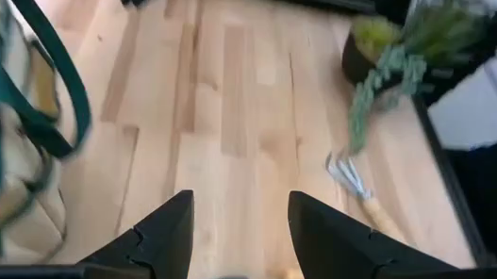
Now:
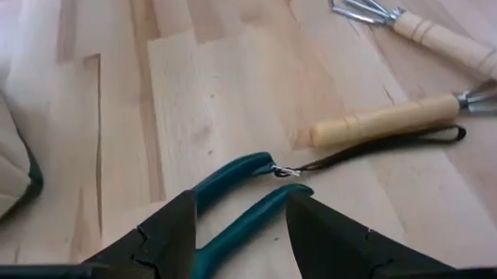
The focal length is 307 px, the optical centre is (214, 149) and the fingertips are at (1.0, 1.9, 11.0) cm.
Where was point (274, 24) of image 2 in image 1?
[282, 162]
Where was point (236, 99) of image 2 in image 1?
[237, 219]
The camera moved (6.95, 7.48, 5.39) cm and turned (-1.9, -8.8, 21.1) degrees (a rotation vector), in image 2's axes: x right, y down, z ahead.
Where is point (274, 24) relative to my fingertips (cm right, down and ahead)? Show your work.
In image 1: (282, 162)
Lens distortion: small
Without the rotation = (282, 162) rotated by (1.9, 8.8, -21.1) degrees = (331, 117)
Shift in y = 117 - 24 = 93 px
Pixels from centre = 117 - 149 = -32 px
Depth = (focal length · move down - pixels from centre · move ahead) / shift = (307 · 7.48 - (-32) · 5.39) / 93 = (2296.36 - (-172.48)) / 93 = 2468.84 / 93 = 26.5 cm
Right of the camera = (x - centre x) · depth / focal length = (274 - 214) · 26.5 / 307 = 5.2 cm
Down from the camera = (y - centre y) · depth / focal length = (24 - 149) · 26.5 / 307 = -10.8 cm
From the fingertips = (right, down, depth) - fingertips = (5.2, -10.8, 26.5) - (1.0, 1.9, 11.0) = (4.2, -12.7, 15.5) cm
Would the fingertips close on that exact spot? no
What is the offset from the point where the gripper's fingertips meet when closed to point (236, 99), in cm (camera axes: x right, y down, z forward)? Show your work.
In image 1: (237, 219)
Lens distortion: small
Without the rotation = (237, 219) rotated by (1.9, 8.8, -21.1) degrees = (307, 189)
Shift in y = 189 - 99 = 90 px
Pixels from centre = 189 - 149 = 40 px
Depth = (focal length · move down - pixels from centre · move ahead) / shift = (307 · 7.48 - 40 · 5.39) / 90 = (2296.36 - 215.6) / 90 = 2080.76 / 90 = 23.1 cm
Right of the camera = (x - centre x) · depth / focal length = (236 - 214) · 23.1 / 307 = 1.7 cm
Down from the camera = (y - centre y) · depth / focal length = (99 - 149) · 23.1 / 307 = -3.8 cm
From the fingertips = (right, down, depth) - fingertips = (1.7, -3.8, 23.1) - (1.0, 1.9, 11.0) = (0.7, -5.7, 12.1) cm
Would the fingertips close on that exact spot? no
